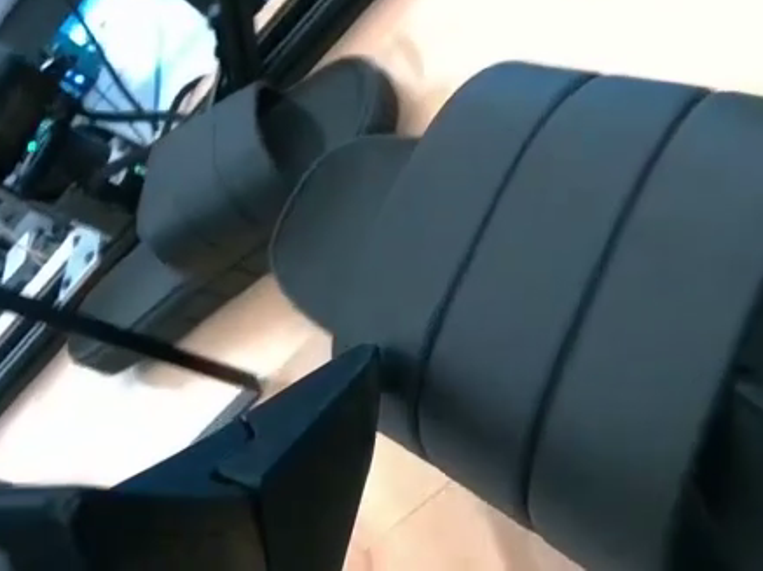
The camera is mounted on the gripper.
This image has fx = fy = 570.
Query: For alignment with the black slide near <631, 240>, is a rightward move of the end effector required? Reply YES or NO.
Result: YES
